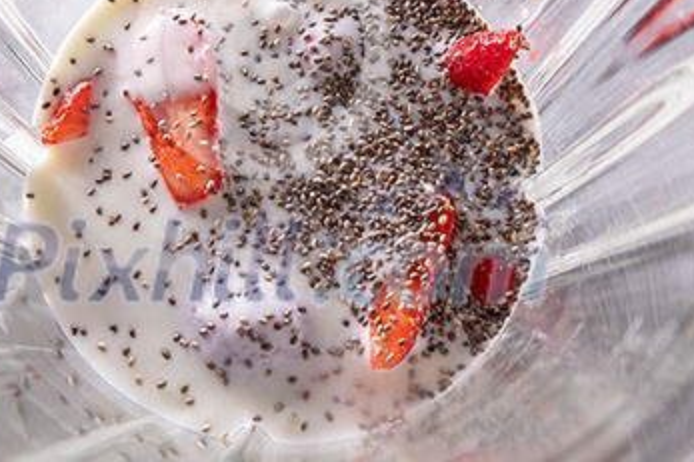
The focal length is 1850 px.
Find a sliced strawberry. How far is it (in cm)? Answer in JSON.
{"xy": [411, 295], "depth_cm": 30.4}
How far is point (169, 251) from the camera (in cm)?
30.8
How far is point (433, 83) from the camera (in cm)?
31.7
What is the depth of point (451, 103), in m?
0.32
